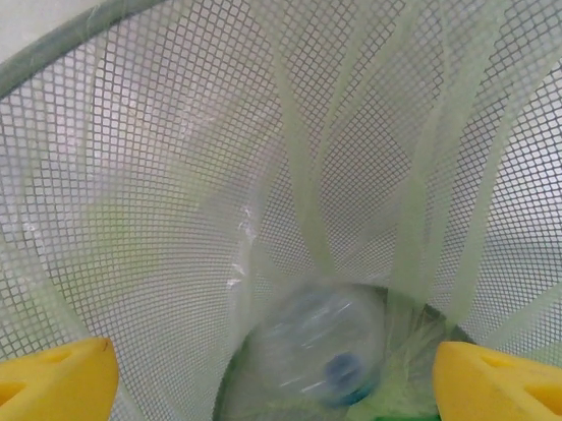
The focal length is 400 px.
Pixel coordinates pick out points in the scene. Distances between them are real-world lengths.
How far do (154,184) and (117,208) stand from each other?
1.9 centimetres

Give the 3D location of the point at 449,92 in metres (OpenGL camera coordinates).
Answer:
(0.065, 0.046, -0.155)

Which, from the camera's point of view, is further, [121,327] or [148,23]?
[121,327]

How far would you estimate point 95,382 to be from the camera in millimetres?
83

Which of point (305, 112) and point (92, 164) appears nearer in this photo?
point (92, 164)

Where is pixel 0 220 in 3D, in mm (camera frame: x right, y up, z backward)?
(-93, -3, -130)

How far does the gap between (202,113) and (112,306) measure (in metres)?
0.10

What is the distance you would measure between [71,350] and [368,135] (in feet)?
0.47

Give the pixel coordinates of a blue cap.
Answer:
(344, 372)

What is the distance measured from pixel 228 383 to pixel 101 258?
0.18 metres

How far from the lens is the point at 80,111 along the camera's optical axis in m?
0.14

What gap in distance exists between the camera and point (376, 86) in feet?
0.52

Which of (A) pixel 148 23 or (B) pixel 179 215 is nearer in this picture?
(A) pixel 148 23

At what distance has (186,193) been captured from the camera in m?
0.19

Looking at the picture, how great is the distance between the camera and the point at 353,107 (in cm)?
16.9

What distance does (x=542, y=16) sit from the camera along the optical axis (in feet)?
0.41

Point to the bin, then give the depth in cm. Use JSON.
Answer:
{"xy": [151, 163], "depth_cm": 16.9}

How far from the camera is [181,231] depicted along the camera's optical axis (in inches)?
7.98

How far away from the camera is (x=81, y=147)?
14.6 cm
